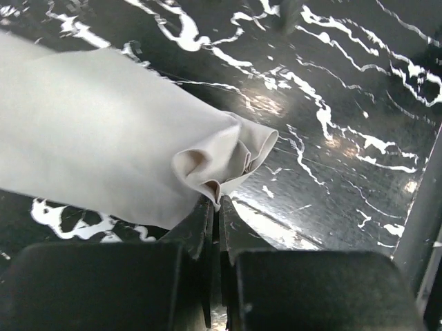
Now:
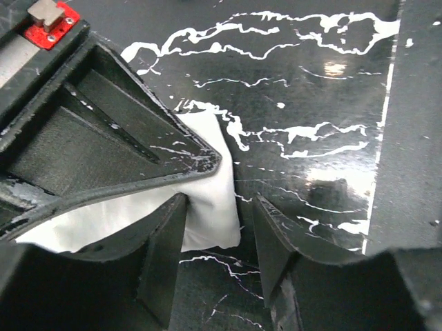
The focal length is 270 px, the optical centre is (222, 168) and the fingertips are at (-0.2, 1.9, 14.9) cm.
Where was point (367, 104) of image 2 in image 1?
[423, 142]
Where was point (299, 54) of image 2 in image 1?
[388, 81]
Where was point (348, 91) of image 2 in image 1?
[413, 127]
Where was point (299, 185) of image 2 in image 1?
[363, 184]
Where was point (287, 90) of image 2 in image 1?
[373, 105]
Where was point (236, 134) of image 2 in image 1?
[324, 122]
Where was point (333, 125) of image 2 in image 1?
[398, 147]
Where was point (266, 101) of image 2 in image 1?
[355, 105]
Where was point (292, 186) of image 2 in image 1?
[358, 183]
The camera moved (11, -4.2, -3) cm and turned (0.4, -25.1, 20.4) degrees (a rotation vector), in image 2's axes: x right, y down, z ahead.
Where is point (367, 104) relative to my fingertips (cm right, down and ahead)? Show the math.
In image 1: (423, 142)
Lens distortion: small
Without the rotation = (423, 142) rotated by (-0.4, 25.1, -20.4) degrees = (673, -15)
Disparity in x = 673 - 367 = 306 px
Pixels from centre = 673 - 222 = 451 px
Depth = (focal length · move right - pixels from centre · move ahead) / disparity = (270 · 11 - 451 · (-3)) / 306 = (2970 - (-1353)) / 306 = 4323 / 306 = 14.1 cm
Right of the camera = (x - centre x) · depth / focal length = (367 - 222) · 14.1 / 270 = 7.6 cm
Down from the camera = (y - centre y) · depth / focal length = (104 - 168) · 14.1 / 270 = -3.3 cm
From the fingertips = (right, down, depth) - fingertips = (7.6, -3.3, 14.1) - (-0.2, 1.9, 14.9) = (7.8, -5.2, -0.8) cm
Between the fingers? no
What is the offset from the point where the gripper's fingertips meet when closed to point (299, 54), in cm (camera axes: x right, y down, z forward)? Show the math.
In image 1: (388, 81)
Lens distortion: small
Without the rotation = (388, 81) rotated by (-0.4, 25.1, -20.4) degrees = (551, -63)
Disparity in x = 551 - 299 = 252 px
Pixels from centre = 551 - 222 = 329 px
Depth = (focal length · move right - pixels from centre · move ahead) / disparity = (270 · 11 - 329 · (-3)) / 252 = (2970 - (-987)) / 252 = 3957 / 252 = 15.7 cm
Right of the camera = (x - centre x) · depth / focal length = (299 - 222) · 15.7 / 270 = 4.5 cm
Down from the camera = (y - centre y) · depth / focal length = (54 - 168) · 15.7 / 270 = -6.6 cm
From the fingertips = (right, down, depth) - fingertips = (4.5, -6.6, 15.7) - (-0.2, 1.9, 14.9) = (4.7, -8.5, 0.8) cm
Between the fingers? no
